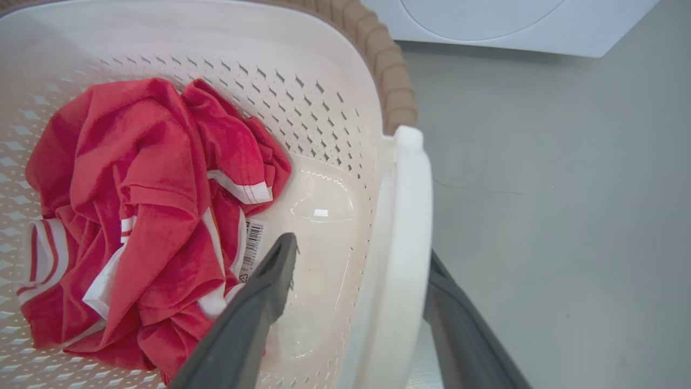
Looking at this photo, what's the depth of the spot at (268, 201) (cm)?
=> Roughly 20.0 cm from the viewpoint.
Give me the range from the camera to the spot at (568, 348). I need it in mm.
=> 184 mm, roughly.
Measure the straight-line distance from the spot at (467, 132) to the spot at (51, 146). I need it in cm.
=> The distance is about 29.6 cm.
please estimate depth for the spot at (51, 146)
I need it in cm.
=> Looks like 16.3 cm.
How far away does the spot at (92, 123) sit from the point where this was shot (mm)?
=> Looks like 147 mm.
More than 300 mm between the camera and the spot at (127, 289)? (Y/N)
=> N
